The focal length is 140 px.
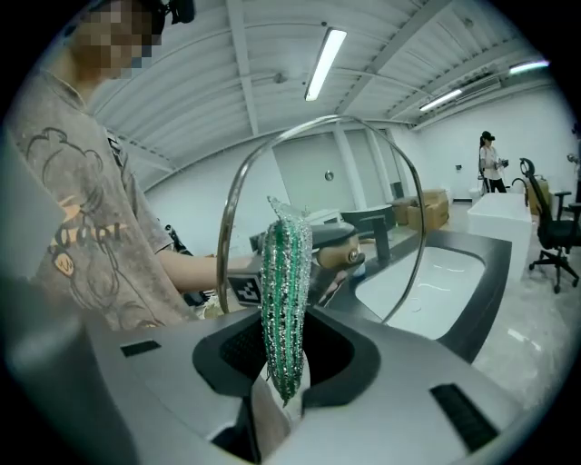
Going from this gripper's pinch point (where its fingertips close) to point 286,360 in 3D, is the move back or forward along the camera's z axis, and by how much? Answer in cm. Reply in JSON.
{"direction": "back", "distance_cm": 3.5}

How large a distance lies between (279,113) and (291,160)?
3.394ft

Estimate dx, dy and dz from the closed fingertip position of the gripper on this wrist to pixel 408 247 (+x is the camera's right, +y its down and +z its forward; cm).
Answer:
(54.2, -1.0, 39.9)

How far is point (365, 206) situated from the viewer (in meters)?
3.156

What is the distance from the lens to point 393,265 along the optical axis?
45.0 cm

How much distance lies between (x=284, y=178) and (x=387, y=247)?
281.6 cm

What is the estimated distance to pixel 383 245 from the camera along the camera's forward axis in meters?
0.474

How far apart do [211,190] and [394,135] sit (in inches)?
205.72

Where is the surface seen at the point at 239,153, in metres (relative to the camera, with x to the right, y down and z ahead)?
(-1.113, -1.817, 2.583)

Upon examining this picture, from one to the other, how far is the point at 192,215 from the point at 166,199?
86.1 centimetres

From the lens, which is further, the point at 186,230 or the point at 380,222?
the point at 186,230

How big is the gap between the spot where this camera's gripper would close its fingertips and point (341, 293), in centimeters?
38.7

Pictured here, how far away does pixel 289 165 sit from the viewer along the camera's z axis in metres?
2.858

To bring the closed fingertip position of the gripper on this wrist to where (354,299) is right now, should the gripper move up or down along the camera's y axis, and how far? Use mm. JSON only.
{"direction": "down", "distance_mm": 137}

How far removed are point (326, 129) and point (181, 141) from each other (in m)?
3.138

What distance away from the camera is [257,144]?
2611mm

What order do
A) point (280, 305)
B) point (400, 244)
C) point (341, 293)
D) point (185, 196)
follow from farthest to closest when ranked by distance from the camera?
point (185, 196) > point (400, 244) > point (341, 293) > point (280, 305)

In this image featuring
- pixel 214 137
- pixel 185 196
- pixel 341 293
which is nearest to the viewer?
pixel 341 293

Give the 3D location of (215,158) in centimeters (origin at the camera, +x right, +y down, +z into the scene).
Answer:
(-163.9, -173.6, 252.1)

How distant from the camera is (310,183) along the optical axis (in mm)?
2990

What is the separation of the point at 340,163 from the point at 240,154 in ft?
7.770

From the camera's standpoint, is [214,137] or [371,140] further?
[371,140]

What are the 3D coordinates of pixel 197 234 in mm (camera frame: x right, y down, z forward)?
(-2063, -71, 2686)

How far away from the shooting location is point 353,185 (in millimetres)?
3019

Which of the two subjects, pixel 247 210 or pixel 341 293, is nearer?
pixel 341 293

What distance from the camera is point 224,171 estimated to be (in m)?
2.597

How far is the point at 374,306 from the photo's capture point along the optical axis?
12.78 inches
